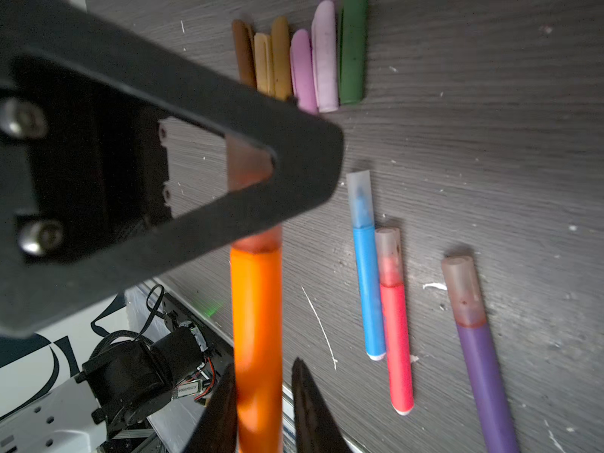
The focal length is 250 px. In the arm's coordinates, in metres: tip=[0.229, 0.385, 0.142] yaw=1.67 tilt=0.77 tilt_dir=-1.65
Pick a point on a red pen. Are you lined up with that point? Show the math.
Red pen: pixel (385, 234)
Where the gripper would land, going straight down: (380, 264)
Gap right in the image ~ 0.001 m
Gap up in the image ~ 0.021 m
Image right, in the arm's axes = (cos(yaw), sin(yaw)) = (cos(1.67), sin(1.67)) = (-0.099, 0.995)
Image up, in the arm's axes = (-sin(yaw), cos(yaw)) = (-0.995, -0.099)
Move = gap right * image right + gap up * image up = 0.001 * (-0.099, 0.995) + 0.021 * (-0.995, -0.099) = (-0.021, -0.001) m
Goal = tip + move = (0.229, 0.385) + (-0.021, -0.001) = (0.208, 0.384) m
Distance to move = sqrt((-0.021)**2 + (-0.001)**2) = 0.021 m
Lined up (within 0.02 m)? 0.021 >= 0.02, so no
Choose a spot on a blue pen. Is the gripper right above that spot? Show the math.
Blue pen: pixel (358, 180)
Where the gripper would land, going straight down: (380, 264)
Gap right in the image ~ -0.021 m
Gap up in the image ~ 0.051 m
Image right, in the arm's axes = (cos(yaw), sin(yaw)) = (cos(1.67), sin(1.67)) = (-0.099, 0.995)
Image up, in the arm's axes = (-sin(yaw), cos(yaw)) = (-0.995, -0.099)
Move = gap right * image right + gap up * image up = -0.021 * (-0.099, 0.995) + 0.051 * (-0.995, -0.099) = (-0.049, -0.026) m
Goal = tip + move = (0.229, 0.385) + (-0.049, -0.026) = (0.180, 0.359) m
Distance to move = sqrt((-0.049)**2 + (-0.026)**2) = 0.055 m
Lined up (within 0.02 m)? 0.055 >= 0.02, so no
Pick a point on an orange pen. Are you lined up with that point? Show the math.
Orange pen: pixel (252, 365)
Where the gripper would land, going straight down: (380, 264)
Gap right in the image ~ 0.009 m (measured in the arm's xy plane; from this camera angle, the point appears left of the landing spot)
Gap up in the image ~ 0.021 m (measured in the arm's xy plane; from this camera angle, the point appears below the landing spot)
Image right, in the arm's axes = (cos(yaw), sin(yaw)) = (cos(1.67), sin(1.67)) = (-0.099, 0.995)
Image up, in the arm's axes = (-sin(yaw), cos(yaw)) = (-0.995, -0.099)
Move = gap right * image right + gap up * image up = 0.009 * (-0.099, 0.995) + 0.021 * (-0.995, -0.099) = (-0.022, 0.007) m
Goal = tip + move = (0.229, 0.385) + (-0.022, 0.007) = (0.207, 0.392) m
Distance to move = sqrt((-0.022)**2 + 0.007**2) = 0.023 m
Lined up (within 0.02 m)? 0.023 >= 0.02, so no
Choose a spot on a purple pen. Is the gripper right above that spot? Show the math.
Purple pen: pixel (458, 266)
Where the gripper would land, going straight down: (380, 264)
Gap right in the image ~ 0.041 m
Gap up in the image ~ 0.013 m
Image right, in the arm's axes = (cos(yaw), sin(yaw)) = (cos(1.67), sin(1.67)) = (-0.099, 0.995)
Image up, in the arm's axes = (-sin(yaw), cos(yaw)) = (-0.995, -0.099)
Move = gap right * image right + gap up * image up = 0.041 * (-0.099, 0.995) + 0.013 * (-0.995, -0.099) = (-0.017, 0.040) m
Goal = tip + move = (0.229, 0.385) + (-0.017, 0.040) = (0.212, 0.425) m
Distance to move = sqrt((-0.017)**2 + 0.040**2) = 0.043 m
Lined up (within 0.02 m)? 0.043 >= 0.02, so no
